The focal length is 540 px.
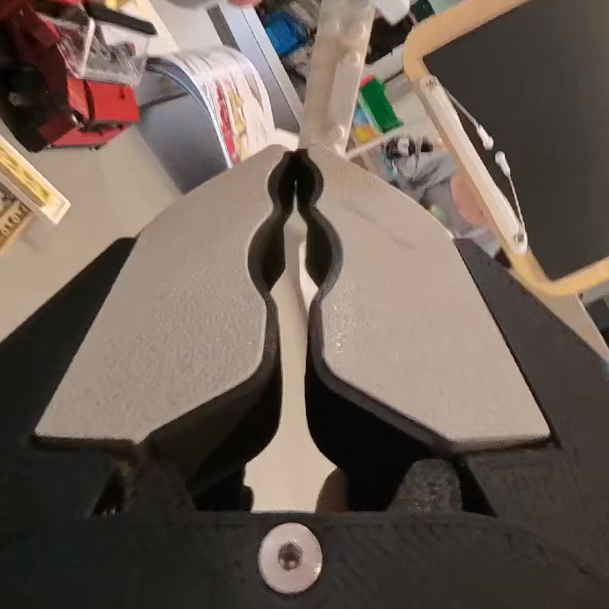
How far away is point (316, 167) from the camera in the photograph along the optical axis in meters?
0.11

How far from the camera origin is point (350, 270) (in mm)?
90

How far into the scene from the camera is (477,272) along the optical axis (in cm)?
8.9

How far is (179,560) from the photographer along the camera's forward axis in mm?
56

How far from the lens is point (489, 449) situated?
6.9cm
